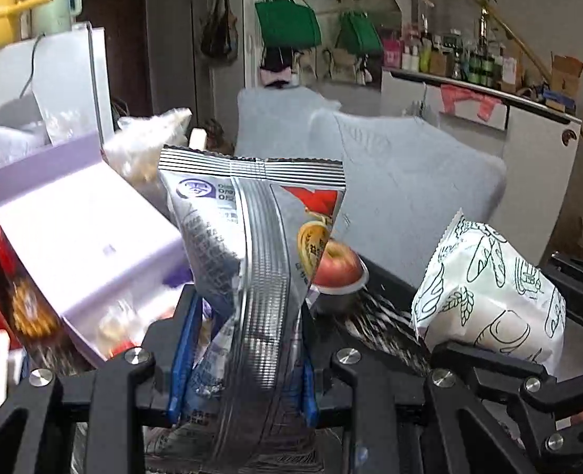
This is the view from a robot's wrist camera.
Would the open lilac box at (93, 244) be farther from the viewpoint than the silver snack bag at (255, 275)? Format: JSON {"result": true}
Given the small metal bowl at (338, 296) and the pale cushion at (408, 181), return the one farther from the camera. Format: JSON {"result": "pale cushion"}
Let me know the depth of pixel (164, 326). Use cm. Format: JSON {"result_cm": 8.9}
